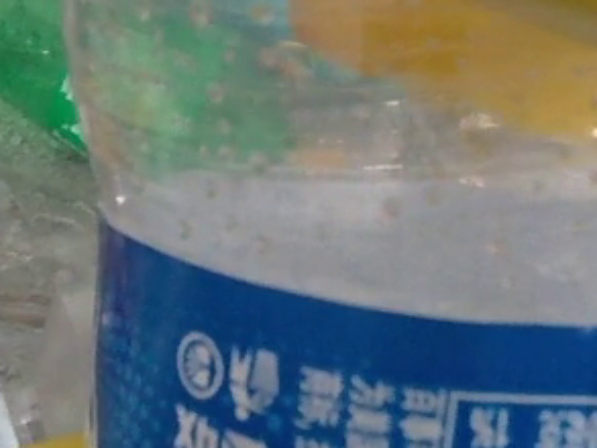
[request] From the camera's viewpoint, is the spot at (x=549, y=133) closer in than the green bottle at (x=1, y=17)?
[reply] Yes.
[request] Out of the blue label at (x=426, y=345) and the spot at (x=66, y=398), which is closer in?
[reply] The blue label at (x=426, y=345).
[request] Now find how far the spot at (x=453, y=119) is from the blue label at (x=426, y=345). (in m)
[reply] 0.015 m.
[request] What's the depth of the spot at (x=494, y=243) in this frame, in m?
[reply] 0.051 m.
[request] From the camera, how far is the spot at (x=453, y=119), in m?
[reply] 0.053 m.
[request] Depth reading at the spot at (x=92, y=239), in m?
[reply] 0.288 m.
